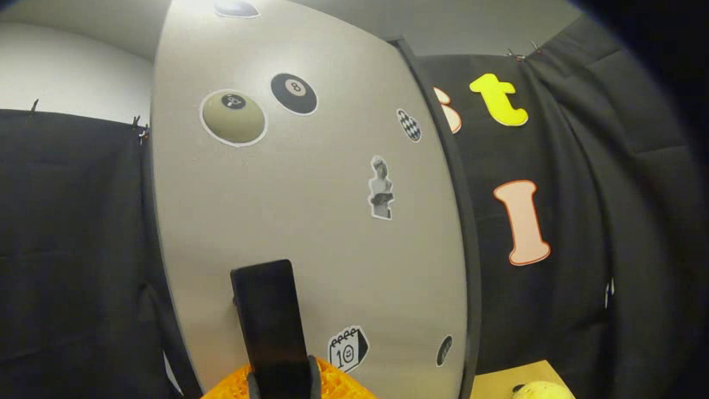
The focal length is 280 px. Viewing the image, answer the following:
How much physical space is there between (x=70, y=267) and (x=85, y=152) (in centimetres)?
45.3

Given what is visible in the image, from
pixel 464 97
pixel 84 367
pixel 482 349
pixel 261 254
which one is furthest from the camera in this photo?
pixel 464 97

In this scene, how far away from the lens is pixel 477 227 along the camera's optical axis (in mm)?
811

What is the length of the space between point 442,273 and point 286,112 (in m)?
0.239

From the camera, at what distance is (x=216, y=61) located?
144mm

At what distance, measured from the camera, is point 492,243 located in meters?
0.794

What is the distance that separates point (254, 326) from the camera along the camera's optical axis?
0.099m

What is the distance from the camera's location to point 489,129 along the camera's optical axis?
0.871m

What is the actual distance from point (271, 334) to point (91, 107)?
223.1cm

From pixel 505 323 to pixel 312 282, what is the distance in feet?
2.884

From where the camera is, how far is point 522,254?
2.527 ft

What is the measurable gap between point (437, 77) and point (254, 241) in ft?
3.461

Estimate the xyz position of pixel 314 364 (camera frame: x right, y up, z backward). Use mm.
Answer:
(-16, -89, -109)

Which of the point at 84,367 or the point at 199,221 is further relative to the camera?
the point at 84,367

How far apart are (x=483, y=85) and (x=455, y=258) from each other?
926 mm

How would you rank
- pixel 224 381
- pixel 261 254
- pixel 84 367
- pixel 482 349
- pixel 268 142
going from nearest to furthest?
1. pixel 224 381
2. pixel 261 254
3. pixel 268 142
4. pixel 84 367
5. pixel 482 349

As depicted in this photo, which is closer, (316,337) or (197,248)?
(197,248)

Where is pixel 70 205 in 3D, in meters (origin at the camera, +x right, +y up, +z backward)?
(-0.796, 0.034, -0.478)

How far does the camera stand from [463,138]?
87.6 centimetres

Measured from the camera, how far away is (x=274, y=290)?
109 millimetres

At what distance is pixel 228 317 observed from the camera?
0.109 meters

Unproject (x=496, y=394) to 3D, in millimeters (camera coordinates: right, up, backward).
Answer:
(483, -599, -550)

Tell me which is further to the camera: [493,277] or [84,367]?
[493,277]
